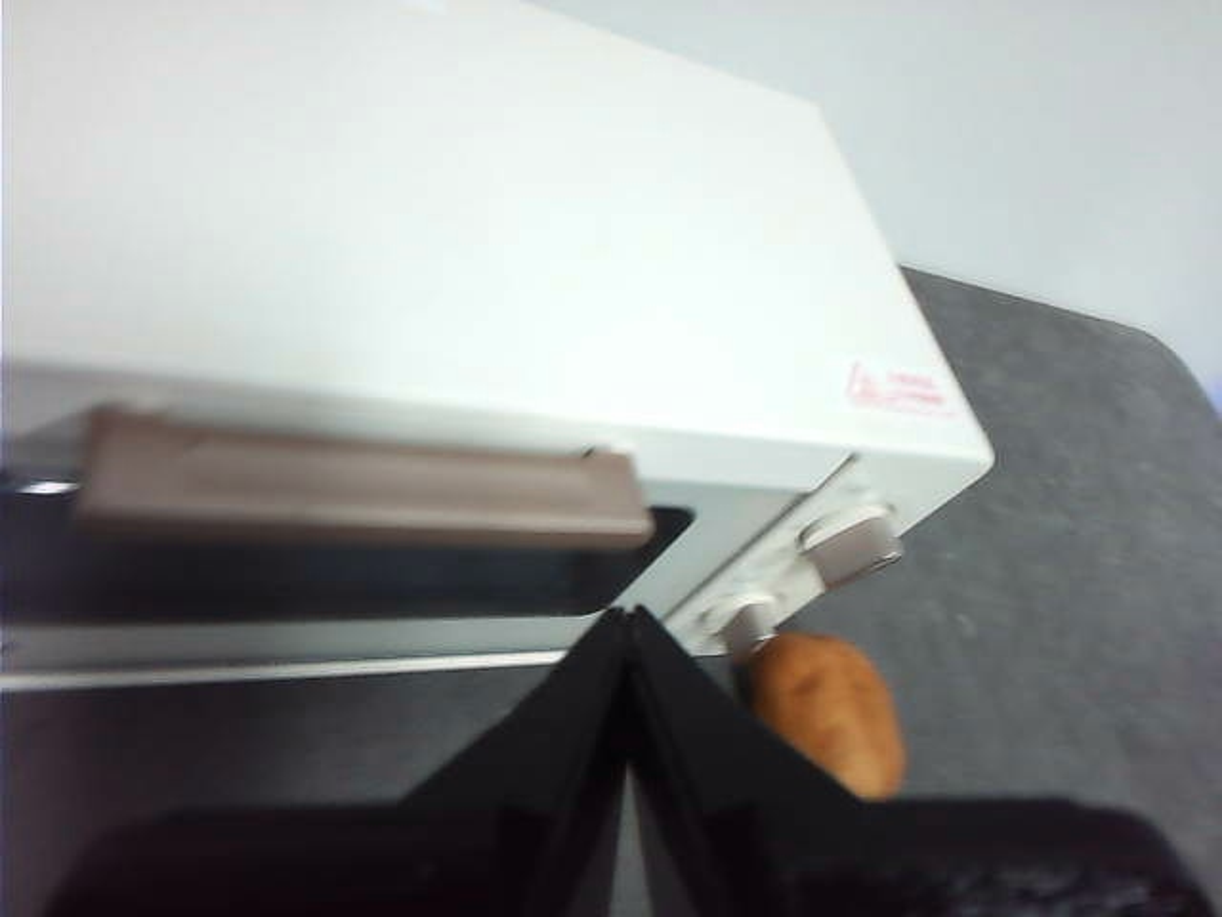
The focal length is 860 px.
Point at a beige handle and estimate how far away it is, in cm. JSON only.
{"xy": [163, 476], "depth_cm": 19.0}
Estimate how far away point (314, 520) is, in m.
0.20
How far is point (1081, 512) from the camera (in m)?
0.71
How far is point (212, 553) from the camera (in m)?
0.25
